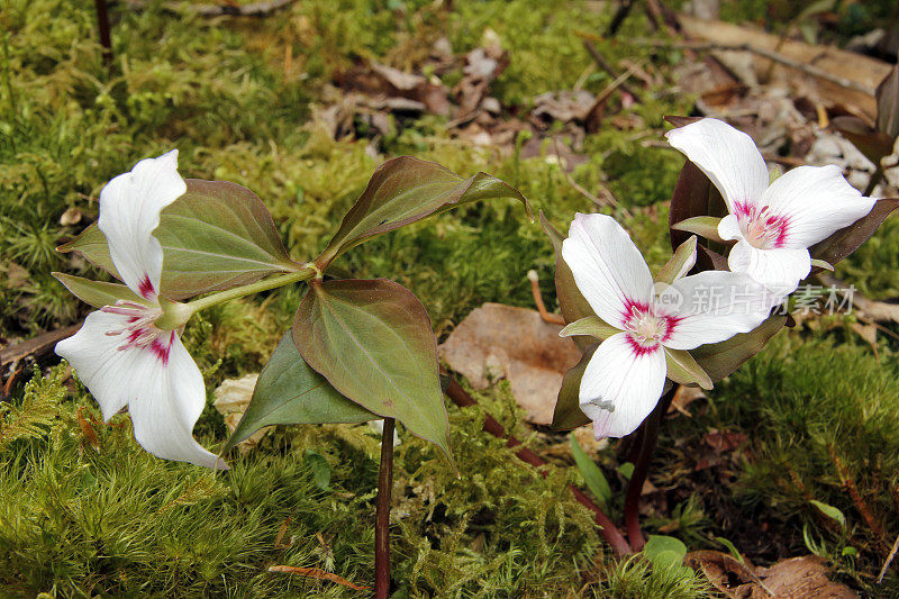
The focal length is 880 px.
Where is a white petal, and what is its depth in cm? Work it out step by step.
Pixel: (139, 219)
Endpoints: (132, 290), (148, 159)
Apparent size = √((148 - 132)² + (290 - 159)²) = 132 px
True size ≈ 3.0 cm
Depth = focal length · true size / apparent size = 880 · 3.0 / 132 = 20.0 cm
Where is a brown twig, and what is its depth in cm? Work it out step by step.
Pixel: (770, 57)
Endpoints: (642, 39), (873, 91)
Apparent size = √((873 - 642)² + (91 - 39)²) = 237 px
True size ≈ 12.0 cm
Depth = focal length · true size / apparent size = 880 · 12.0 / 237 = 44.6 cm
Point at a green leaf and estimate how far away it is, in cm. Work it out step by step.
Pixel: (205, 242)
Endpoints: (61, 251), (279, 237)
Apparent size = √((279 - 61)² + (251 - 237)²) = 218 px
True size ≈ 5.8 cm
Depth = focal length · true size / apparent size = 880 · 5.8 / 218 = 23.4 cm
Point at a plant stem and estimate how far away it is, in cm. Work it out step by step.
Pixel: (537, 462)
Endpoints: (443, 372), (632, 552)
Apparent size = √((632 - 443)² + (552 - 372)²) = 261 px
True size ≈ 7.8 cm
Depth = focal length · true size / apparent size = 880 · 7.8 / 261 = 26.3 cm
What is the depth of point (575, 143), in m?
0.429
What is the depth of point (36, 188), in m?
0.323
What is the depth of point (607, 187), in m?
0.402
